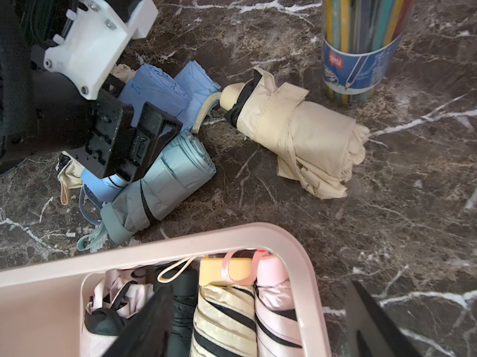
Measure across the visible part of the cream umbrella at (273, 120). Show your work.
True size: about 15.9 cm
Endpoints: (223, 90), (352, 169)
Size in pixels = sqrt((352 - 223)^2 + (169 - 90)^2) = 151 px
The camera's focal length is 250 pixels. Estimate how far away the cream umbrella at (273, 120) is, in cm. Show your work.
Depth = focal length * true size / size in pixels = 250 * 15.9 / 151 = 26.3 cm
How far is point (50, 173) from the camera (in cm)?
40.2
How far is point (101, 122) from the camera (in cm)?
19.3
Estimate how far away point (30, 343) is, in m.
0.235
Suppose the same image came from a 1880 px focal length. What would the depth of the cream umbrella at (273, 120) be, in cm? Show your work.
Depth = focal length * true size / size in pixels = 1880 * 15.9 / 151 = 198.0 cm
